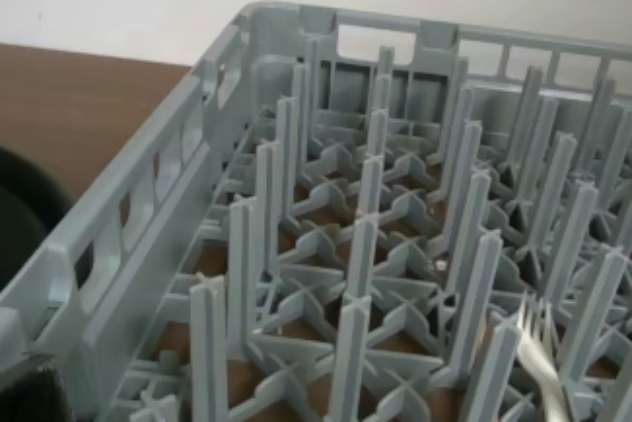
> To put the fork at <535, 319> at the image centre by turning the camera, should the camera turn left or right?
Right
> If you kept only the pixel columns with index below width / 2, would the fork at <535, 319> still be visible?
No
